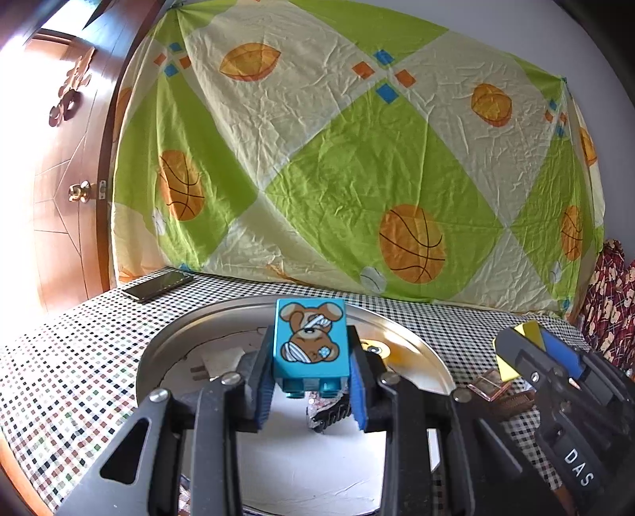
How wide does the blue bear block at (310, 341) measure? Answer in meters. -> around 0.031 meters
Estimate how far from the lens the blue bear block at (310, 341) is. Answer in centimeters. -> around 9.9 centimeters
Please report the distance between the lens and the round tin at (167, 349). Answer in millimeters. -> around 202 millimeters
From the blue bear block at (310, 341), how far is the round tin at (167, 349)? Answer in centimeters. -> around 18.2 centimeters
